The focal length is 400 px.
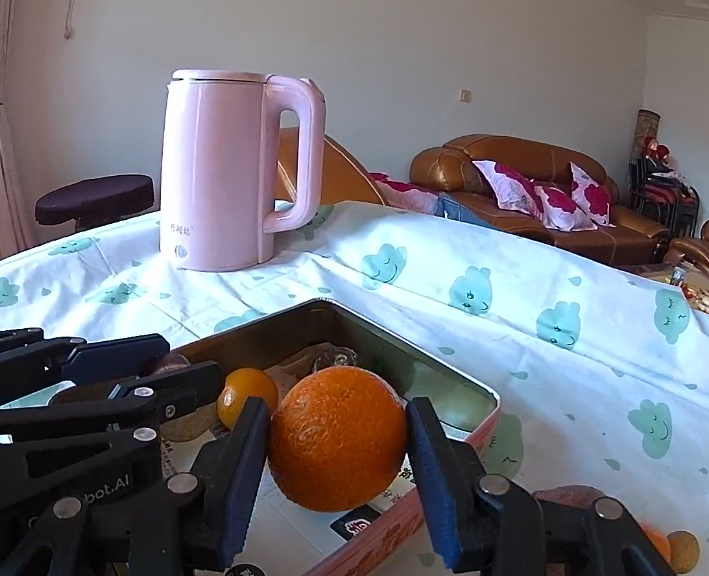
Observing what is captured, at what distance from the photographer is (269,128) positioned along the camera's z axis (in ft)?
1.257

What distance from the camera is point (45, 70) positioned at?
1434 millimetres

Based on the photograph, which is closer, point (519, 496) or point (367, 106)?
point (519, 496)

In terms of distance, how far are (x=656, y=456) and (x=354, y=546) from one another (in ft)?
0.767

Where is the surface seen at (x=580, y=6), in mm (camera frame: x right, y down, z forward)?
(2047, -2524, 2451)

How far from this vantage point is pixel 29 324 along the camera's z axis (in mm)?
279

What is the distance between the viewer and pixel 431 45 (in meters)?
2.226

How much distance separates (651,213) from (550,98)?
1.413 metres

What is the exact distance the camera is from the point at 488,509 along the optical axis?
2.69 inches

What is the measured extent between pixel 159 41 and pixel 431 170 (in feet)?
5.803

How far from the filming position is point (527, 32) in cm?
241.0

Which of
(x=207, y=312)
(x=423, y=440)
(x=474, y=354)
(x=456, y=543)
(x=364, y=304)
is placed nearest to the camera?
(x=456, y=543)

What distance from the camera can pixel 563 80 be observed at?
269.5 cm

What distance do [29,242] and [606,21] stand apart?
4873 millimetres

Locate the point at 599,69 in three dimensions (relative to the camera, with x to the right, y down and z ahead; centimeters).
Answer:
(230.4, -205.3, 278.0)

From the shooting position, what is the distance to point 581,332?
323 mm

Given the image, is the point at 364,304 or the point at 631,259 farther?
the point at 631,259

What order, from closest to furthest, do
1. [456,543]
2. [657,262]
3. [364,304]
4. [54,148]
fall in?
1. [456,543]
2. [364,304]
3. [54,148]
4. [657,262]

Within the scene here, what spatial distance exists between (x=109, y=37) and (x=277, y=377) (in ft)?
7.468

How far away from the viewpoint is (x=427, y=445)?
0.093m

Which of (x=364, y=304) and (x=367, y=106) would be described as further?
(x=367, y=106)

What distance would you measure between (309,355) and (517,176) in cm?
225.9

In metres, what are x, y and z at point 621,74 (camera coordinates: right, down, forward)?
(2.695, -2.150, 2.896)
